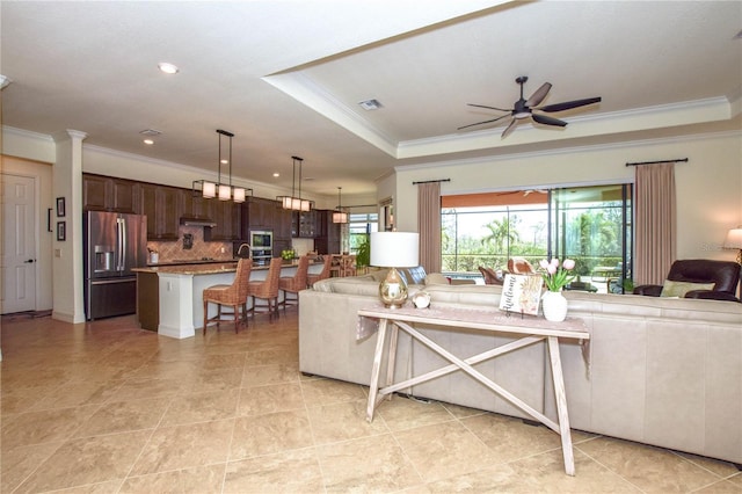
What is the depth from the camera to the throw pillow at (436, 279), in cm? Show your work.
Edge pixels: (424, 280), (450, 279)
Physical size across the view ~ 26.3 cm
Size in the image = sqrt((450 - 424)**2 + (280 - 279)**2) = 26 px
Focal length ~ 350 px
Depth = focal length * physical size / size in the image = 350 * 26.3 / 26 = 354.0 cm
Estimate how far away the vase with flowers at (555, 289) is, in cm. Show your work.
Edge pixels: (557, 258), (557, 321)
Physical size across the view ~ 37.6 cm
Size in the image = 321 - 258 = 63 px
Depth = focal length * physical size / size in the image = 350 * 37.6 / 63 = 208.9 cm
